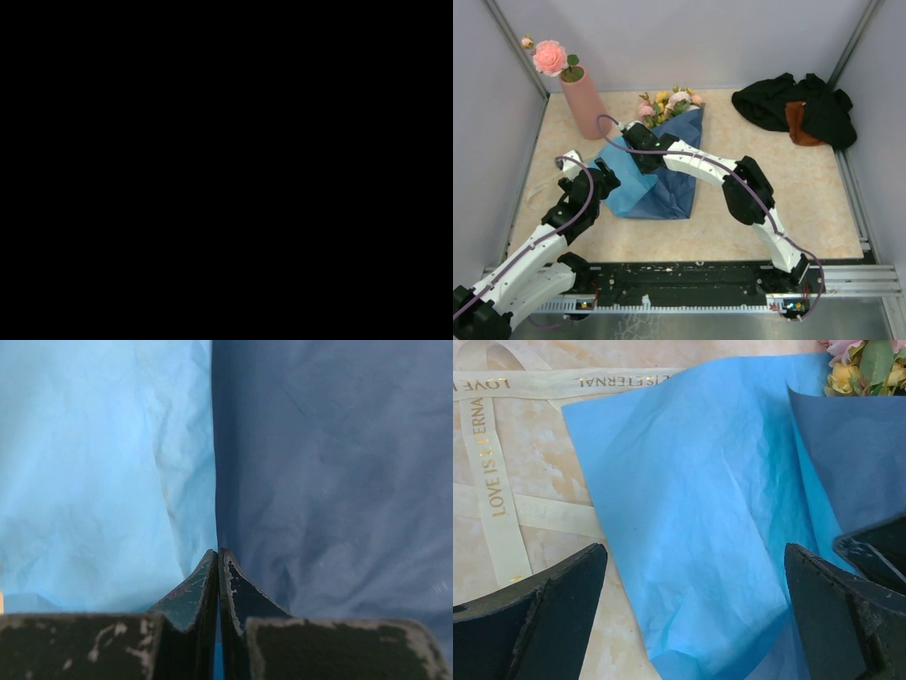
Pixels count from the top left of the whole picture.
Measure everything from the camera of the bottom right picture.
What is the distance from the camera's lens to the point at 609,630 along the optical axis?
25.4 cm

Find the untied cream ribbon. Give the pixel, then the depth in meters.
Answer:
[491,475], 0.259 meters

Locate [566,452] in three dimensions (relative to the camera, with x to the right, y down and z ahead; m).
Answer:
(-0.099, -0.050, 0.278)

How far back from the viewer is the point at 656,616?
0.863 feet

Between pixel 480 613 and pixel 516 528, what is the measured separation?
0.204 metres

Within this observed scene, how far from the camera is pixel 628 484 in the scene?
0.933 ft

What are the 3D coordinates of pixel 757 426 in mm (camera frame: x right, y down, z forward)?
(83, -88, 328)

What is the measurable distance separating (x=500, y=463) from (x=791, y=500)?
10.64 inches

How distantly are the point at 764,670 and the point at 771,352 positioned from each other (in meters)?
0.338

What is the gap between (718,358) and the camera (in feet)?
1.121

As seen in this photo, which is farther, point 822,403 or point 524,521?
point 822,403

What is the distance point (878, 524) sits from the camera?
0.200m

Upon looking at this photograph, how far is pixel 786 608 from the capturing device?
288mm

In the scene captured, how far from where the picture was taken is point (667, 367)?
0.323 meters

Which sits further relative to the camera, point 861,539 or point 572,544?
point 572,544

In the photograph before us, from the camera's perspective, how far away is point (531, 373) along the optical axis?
286 millimetres

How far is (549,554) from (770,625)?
0.666 ft

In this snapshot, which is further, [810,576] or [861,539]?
[861,539]
